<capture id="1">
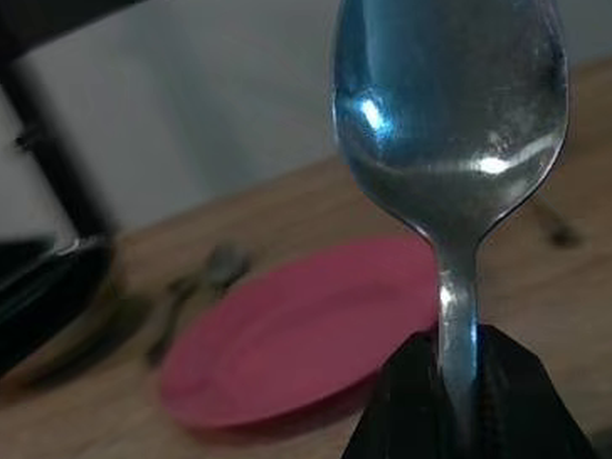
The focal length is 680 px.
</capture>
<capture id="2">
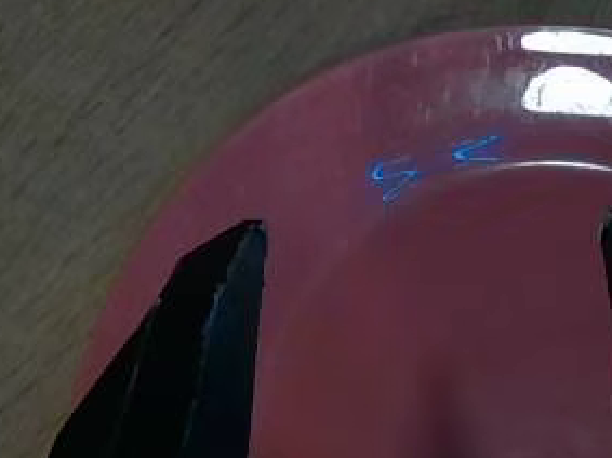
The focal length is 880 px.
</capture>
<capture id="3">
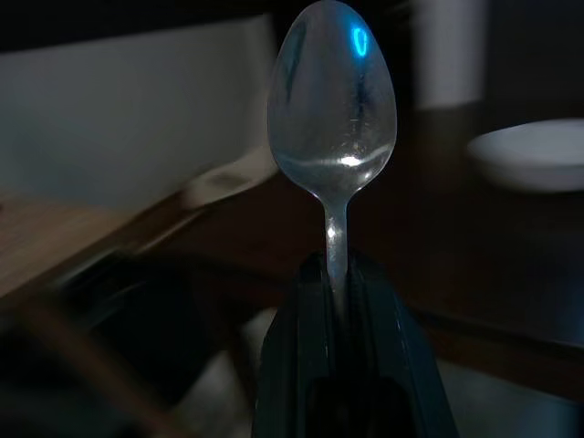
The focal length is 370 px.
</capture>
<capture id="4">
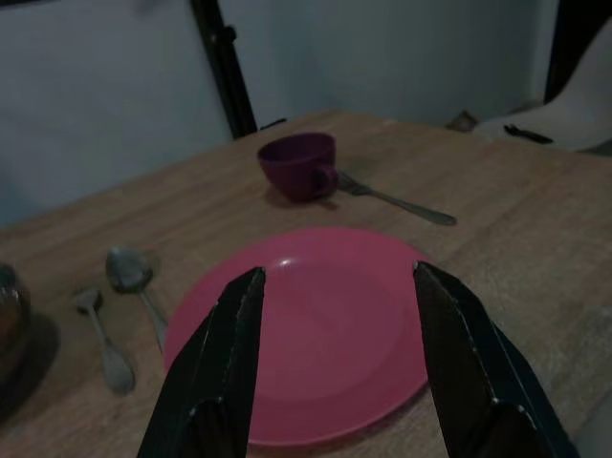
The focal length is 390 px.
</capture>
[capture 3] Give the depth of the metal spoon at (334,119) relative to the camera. 11 cm or so.
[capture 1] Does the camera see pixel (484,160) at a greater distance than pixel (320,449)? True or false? False.
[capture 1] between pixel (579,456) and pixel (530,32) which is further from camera That's pixel (530,32).
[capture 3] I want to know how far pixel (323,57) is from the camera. Close to 11 cm.
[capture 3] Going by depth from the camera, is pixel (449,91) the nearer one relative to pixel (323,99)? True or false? False.
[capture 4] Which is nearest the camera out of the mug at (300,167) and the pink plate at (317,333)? Should be the pink plate.
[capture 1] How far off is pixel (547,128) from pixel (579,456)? They're about 6 cm apart.
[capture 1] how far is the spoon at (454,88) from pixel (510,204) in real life Roughly 2 cm.
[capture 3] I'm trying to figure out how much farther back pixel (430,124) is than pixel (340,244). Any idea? Around 76 cm deeper.
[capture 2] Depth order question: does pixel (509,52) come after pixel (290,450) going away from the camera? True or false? True.
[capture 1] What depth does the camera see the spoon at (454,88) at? About 12 cm.
